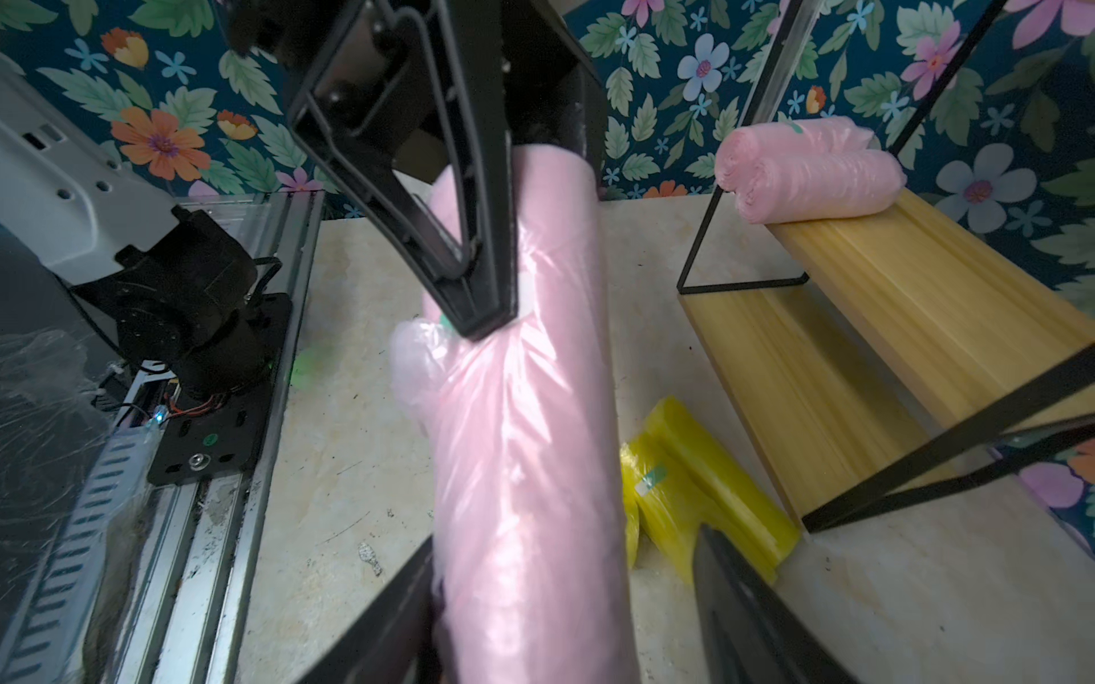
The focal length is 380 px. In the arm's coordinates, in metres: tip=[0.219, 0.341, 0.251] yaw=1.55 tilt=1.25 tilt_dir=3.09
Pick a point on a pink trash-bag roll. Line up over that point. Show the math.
Pink trash-bag roll: pixel (511, 400)
Going straight down, the gripper lands at: (567, 551)
Gap right in the picture ≈ -0.016 m
Gap up in the picture ≈ 0.016 m
Picture right, in the arm's axes = (cos(yaw), sin(yaw)) = (cos(1.55), sin(1.55)) = (0.021, 1.000)
Picture up, in the arm's axes = (-sin(yaw), cos(yaw)) = (-1.000, 0.021)
Move = gap right × picture right + gap up × picture up = -0.016 × (0.021, 1.000) + 0.016 × (-1.000, 0.021) = (-0.016, -0.016) m
New position = tip + move = (0.219, 0.341) + (-0.016, -0.016) = (0.203, 0.325) m
Distance to move = √((-0.016)² + (-0.016)²) = 0.023 m
Already lined up (within 0.02 m)? 0.023 ≥ 0.02, so no
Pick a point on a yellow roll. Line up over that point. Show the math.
Yellow roll: pixel (678, 431)
Going straight down, the gripper lands at: (567, 551)
Gap right in the picture ≈ 0.120 m
Gap up in the picture ≈ 0.152 m
Picture right, in the arm's axes = (cos(yaw), sin(yaw)) = (cos(1.55), sin(1.55)) = (0.021, 1.000)
Picture up, in the arm's axes = (-sin(yaw), cos(yaw)) = (-1.000, 0.021)
Move = gap right × picture right + gap up × picture up = 0.120 × (0.021, 1.000) + 0.152 × (-1.000, 0.021) = (-0.149, 0.123) m
New position = tip + move = (0.219, 0.341) + (-0.149, 0.123) = (0.070, 0.464) m
Distance to move = √((-0.149)² + 0.123²) = 0.193 m
Already lined up (within 0.02 m)? 0.193 ≥ 0.02, so no
